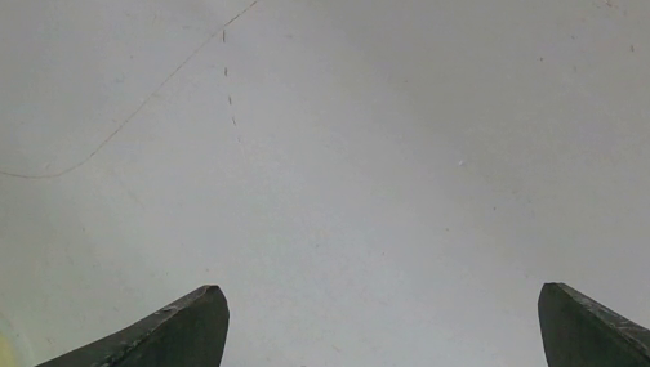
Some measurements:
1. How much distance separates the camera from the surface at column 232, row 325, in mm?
295mm
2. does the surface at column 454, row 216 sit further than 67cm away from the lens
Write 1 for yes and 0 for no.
0
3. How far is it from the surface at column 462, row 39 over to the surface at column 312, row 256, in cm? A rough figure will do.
14cm
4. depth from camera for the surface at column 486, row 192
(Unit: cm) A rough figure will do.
30cm
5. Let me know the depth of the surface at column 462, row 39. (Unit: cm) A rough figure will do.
31cm
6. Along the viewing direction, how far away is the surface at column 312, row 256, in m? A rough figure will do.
0.30m
